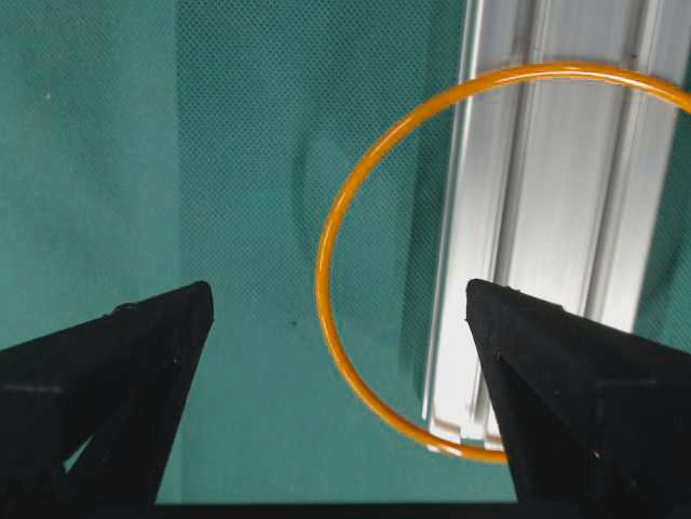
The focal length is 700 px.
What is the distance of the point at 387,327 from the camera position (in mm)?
261

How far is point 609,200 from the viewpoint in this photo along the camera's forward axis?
213 millimetres

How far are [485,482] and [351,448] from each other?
0.056 metres

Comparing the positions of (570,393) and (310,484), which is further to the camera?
(310,484)

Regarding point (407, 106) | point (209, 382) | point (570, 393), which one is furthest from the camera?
point (209, 382)

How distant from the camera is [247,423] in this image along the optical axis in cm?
27.9

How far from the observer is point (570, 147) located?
207mm

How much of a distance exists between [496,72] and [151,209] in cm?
12.7

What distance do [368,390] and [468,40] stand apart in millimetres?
114

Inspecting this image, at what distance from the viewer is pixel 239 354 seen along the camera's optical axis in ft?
0.881

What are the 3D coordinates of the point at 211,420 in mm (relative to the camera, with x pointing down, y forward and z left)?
(60, 279, 52)

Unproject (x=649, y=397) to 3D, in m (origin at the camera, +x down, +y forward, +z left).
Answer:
(0.015, 0.084, -0.037)

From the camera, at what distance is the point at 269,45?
23.0 cm

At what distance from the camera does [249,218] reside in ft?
0.819

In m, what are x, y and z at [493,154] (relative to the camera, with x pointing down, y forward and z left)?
(-0.035, 0.209, -0.046)

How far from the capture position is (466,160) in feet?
0.689

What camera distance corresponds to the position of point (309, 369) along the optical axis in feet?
0.884

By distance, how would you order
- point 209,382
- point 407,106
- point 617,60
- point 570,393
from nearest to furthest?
point 570,393 < point 617,60 < point 407,106 < point 209,382

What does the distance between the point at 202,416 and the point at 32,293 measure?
80 mm

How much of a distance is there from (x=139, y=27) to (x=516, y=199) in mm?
134

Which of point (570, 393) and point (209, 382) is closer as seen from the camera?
point (570, 393)

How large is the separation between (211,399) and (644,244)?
6.57 inches

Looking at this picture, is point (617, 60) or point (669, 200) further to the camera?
point (669, 200)
